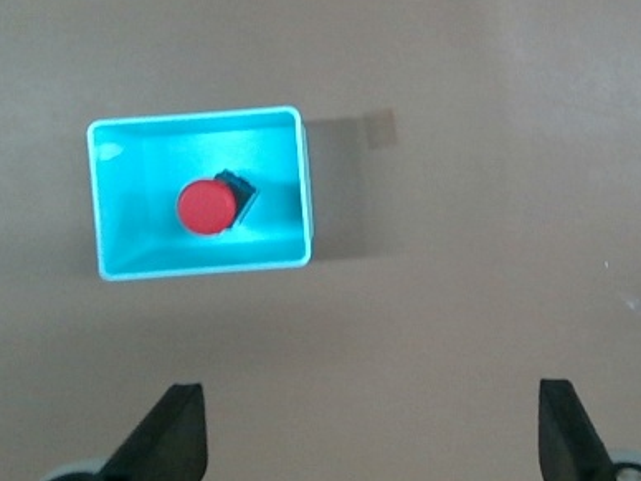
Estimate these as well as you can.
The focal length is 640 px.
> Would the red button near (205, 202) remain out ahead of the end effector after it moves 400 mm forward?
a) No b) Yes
a)
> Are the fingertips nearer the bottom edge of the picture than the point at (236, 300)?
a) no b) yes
b)
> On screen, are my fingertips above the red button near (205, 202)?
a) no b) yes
a)
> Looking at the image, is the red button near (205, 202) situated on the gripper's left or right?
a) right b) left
b)
